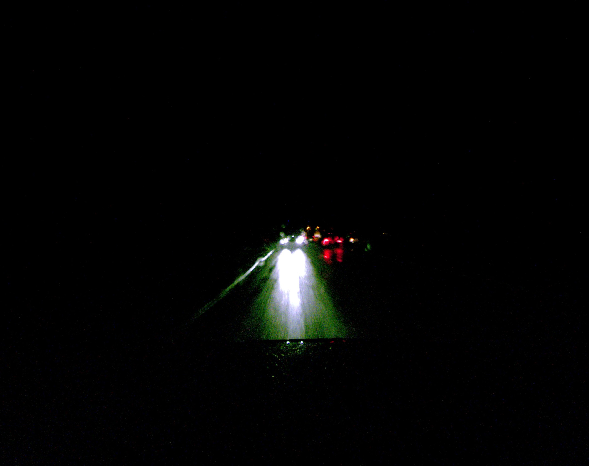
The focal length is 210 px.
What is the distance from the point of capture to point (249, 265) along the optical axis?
1022cm

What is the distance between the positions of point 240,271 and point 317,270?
3.32 meters

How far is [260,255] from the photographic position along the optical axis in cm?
1454

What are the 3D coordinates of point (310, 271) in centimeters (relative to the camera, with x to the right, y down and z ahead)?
(68, 159, 908)

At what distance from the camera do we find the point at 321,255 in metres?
15.2

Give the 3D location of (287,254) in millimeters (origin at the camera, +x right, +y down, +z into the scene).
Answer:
(-634, 1526, 16814)

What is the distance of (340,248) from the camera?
2149 cm

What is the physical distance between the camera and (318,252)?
59.7 feet

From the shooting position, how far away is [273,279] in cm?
773

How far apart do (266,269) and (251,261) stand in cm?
248

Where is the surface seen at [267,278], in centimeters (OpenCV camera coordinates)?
(-105, 163, 777)

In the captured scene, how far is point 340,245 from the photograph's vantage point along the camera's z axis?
1929 cm

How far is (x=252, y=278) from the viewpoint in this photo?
25.5 ft

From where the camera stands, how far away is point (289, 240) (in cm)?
2352
